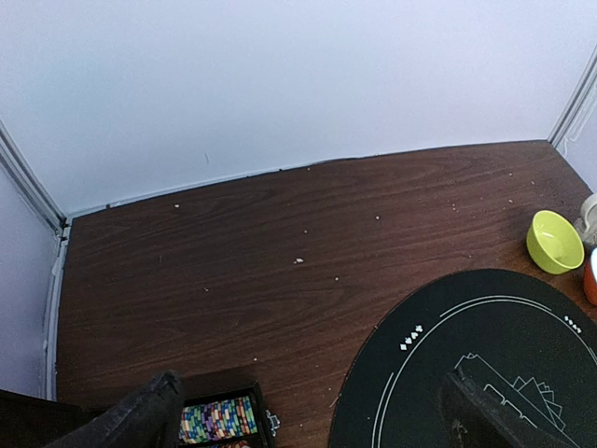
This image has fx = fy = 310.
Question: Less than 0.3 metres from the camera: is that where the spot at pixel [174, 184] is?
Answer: no

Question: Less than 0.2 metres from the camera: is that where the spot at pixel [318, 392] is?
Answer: no

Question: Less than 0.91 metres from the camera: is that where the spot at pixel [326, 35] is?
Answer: yes

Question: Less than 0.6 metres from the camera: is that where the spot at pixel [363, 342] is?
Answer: yes

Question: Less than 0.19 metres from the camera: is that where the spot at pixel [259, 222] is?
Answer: no

